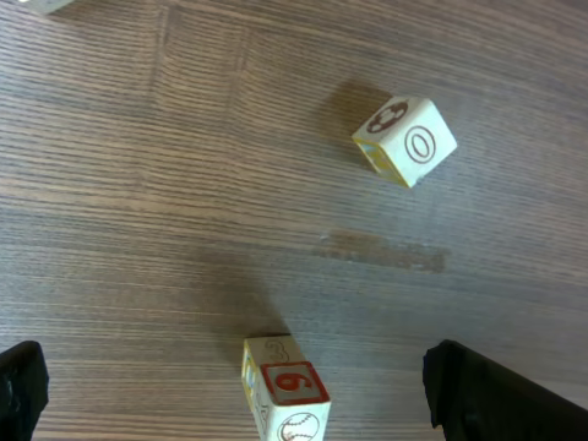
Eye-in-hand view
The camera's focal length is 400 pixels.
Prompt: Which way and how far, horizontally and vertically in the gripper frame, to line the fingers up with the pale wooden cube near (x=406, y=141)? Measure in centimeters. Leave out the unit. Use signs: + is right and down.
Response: 7.5, -2.6

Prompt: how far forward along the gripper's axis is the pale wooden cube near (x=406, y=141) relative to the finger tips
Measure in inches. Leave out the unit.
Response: 4.2

